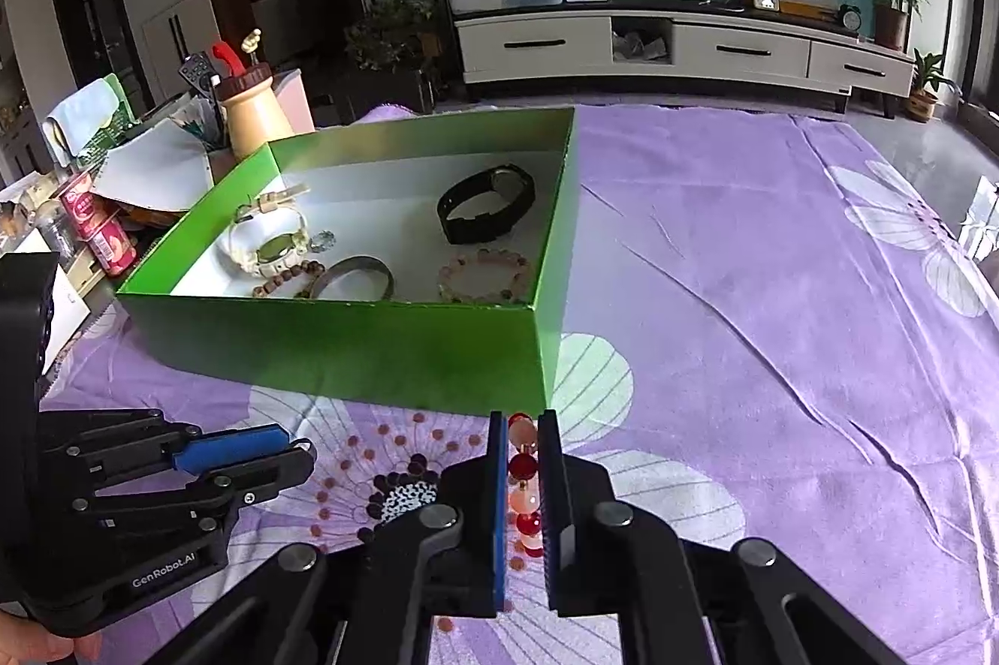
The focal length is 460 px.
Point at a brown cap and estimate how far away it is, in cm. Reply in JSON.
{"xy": [258, 72], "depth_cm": 35.1}
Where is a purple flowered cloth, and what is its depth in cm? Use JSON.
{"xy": [788, 359], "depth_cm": 22.0}
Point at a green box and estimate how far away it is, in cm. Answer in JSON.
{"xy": [391, 353], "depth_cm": 19.2}
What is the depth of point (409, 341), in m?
0.18
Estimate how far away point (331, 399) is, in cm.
23.4
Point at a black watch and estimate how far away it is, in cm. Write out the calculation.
Position in the image: (513, 184)
Edge pixels: (442, 227), (533, 182)
Span in the image = √((533 - 442)² + (227 - 182)²) = 102 px
True span ≈ 7.4 cm
Distance from the camera = focal length × true span / span in the image = 460 × 7.4 / 102 = 33.4 cm
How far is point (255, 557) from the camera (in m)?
0.17
